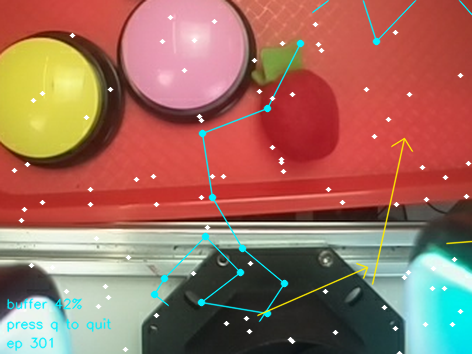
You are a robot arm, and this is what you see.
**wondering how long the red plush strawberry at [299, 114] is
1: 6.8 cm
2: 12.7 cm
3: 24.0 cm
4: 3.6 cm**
1

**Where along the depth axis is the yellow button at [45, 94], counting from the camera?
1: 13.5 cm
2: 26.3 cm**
2

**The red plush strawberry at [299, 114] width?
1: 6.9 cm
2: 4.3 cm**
2

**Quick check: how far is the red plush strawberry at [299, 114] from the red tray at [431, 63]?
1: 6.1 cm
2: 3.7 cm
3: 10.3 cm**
3

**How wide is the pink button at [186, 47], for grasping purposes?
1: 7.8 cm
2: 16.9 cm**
1

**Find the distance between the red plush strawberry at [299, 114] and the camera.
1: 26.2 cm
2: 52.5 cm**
1

